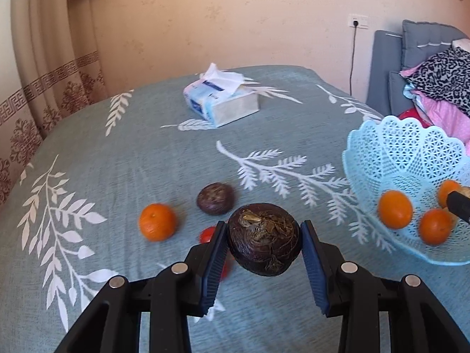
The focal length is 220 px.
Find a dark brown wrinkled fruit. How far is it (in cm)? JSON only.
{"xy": [264, 238], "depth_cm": 10.5}
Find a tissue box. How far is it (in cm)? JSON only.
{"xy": [220, 101], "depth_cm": 33.7}
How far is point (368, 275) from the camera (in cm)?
7.2
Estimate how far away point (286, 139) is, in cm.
33.0
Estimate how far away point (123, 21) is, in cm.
71.6
